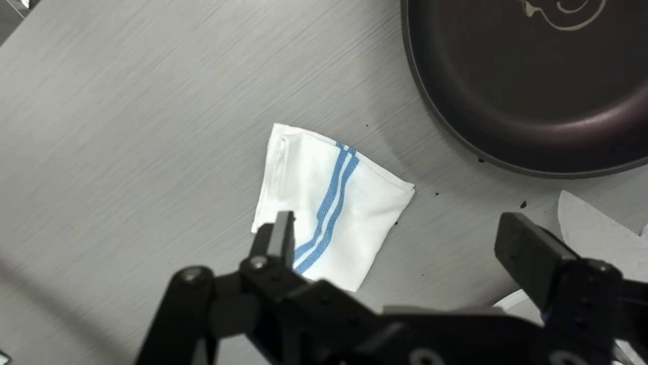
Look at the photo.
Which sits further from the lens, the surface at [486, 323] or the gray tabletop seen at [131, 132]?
the gray tabletop seen at [131, 132]
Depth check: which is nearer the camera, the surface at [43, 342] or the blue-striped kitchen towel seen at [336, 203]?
the blue-striped kitchen towel seen at [336, 203]
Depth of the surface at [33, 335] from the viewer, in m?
0.537 metres
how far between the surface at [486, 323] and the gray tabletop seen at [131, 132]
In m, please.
0.410 metres
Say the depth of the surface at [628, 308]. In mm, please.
113 millimetres
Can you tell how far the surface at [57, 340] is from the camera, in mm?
539 millimetres
